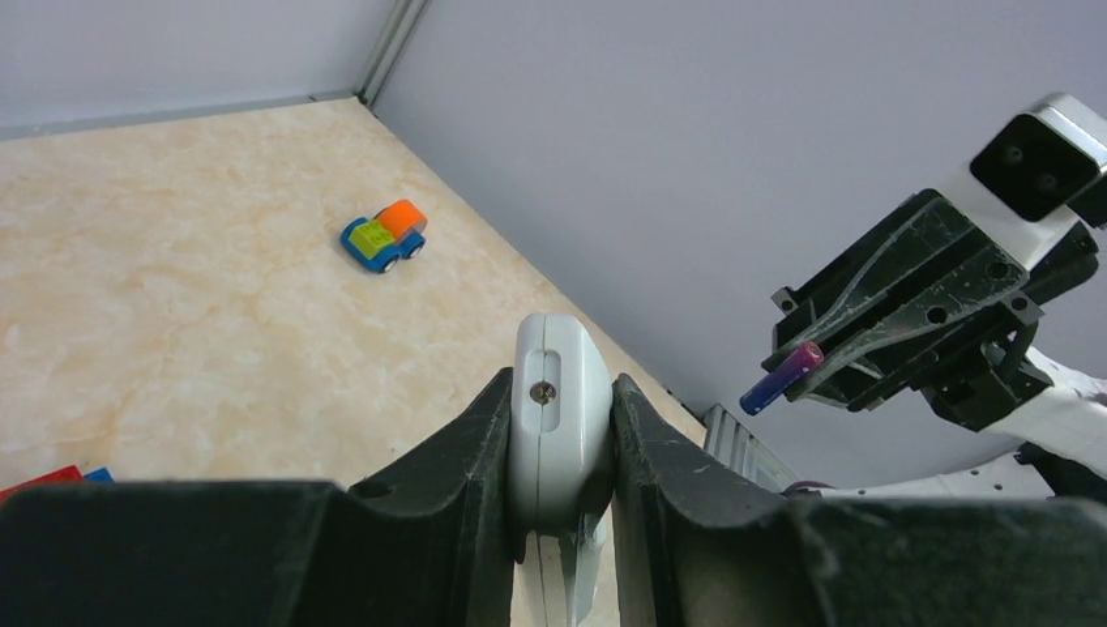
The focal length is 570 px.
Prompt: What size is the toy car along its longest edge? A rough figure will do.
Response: ~90 mm

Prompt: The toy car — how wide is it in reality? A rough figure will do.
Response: ~52 mm

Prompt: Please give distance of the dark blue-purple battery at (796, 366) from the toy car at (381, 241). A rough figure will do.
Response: ~473 mm

